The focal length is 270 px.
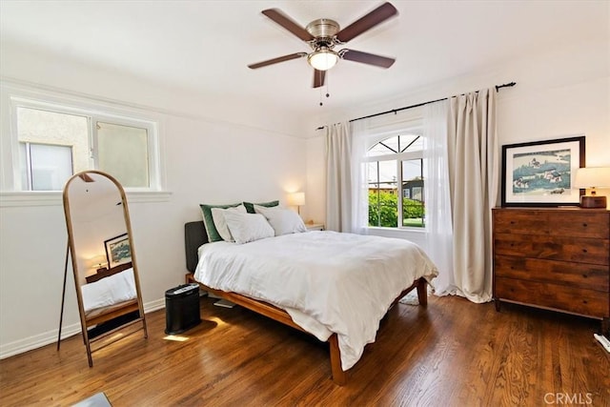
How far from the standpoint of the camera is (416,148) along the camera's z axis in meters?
3.85

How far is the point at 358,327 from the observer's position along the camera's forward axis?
1.83 meters

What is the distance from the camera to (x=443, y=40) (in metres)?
2.42

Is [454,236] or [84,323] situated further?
[454,236]

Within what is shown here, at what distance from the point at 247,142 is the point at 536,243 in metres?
3.61

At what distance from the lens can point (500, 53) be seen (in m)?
2.70

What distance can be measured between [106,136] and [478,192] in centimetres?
409

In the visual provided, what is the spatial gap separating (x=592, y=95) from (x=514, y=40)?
38.6 inches

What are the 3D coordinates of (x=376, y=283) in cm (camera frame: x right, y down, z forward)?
(55, 61, 211)

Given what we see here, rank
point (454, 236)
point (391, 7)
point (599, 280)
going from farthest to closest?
point (454, 236)
point (599, 280)
point (391, 7)

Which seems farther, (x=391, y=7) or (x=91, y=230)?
(x=91, y=230)

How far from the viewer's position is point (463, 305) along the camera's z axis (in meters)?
2.98

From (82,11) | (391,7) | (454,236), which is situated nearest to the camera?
(391,7)

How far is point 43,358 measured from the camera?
221cm

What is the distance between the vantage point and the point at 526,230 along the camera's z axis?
261 centimetres

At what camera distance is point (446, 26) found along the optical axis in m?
2.21

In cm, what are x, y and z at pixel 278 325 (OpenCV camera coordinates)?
(-25, 117, 264)

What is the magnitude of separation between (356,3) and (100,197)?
2611 mm

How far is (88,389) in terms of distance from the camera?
183 cm

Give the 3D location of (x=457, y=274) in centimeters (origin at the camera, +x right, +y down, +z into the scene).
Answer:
(180, 83, 324)

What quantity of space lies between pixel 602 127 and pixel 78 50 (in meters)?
4.83

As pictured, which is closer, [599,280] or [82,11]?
[82,11]

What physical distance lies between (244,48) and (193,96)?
1331 mm
